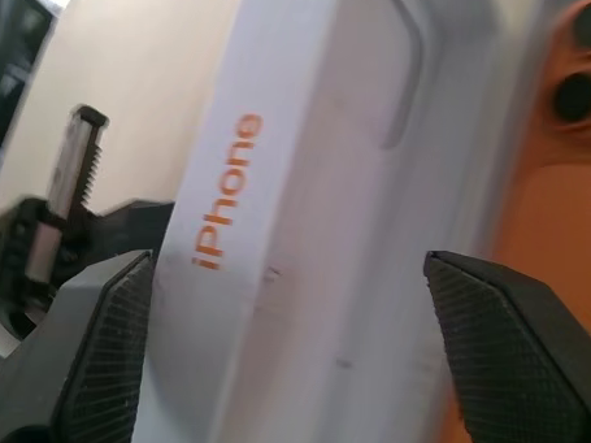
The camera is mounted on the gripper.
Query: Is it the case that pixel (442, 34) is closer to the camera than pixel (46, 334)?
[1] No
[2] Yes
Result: 1
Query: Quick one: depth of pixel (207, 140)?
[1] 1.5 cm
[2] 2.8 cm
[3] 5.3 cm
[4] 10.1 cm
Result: 4
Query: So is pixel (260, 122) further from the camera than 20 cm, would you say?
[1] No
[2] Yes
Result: 1
